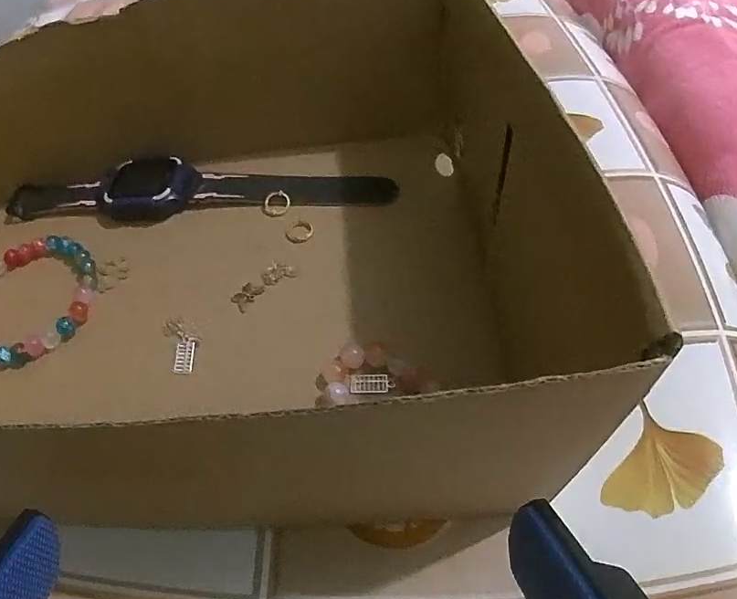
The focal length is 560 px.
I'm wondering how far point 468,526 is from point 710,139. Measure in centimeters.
28.2 centimeters
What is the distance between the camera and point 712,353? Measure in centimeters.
20.7 centimeters
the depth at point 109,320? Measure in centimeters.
25.0 centimeters
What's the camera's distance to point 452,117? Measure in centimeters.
29.0 centimeters
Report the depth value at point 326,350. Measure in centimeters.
23.5 centimeters
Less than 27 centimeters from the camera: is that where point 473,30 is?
yes
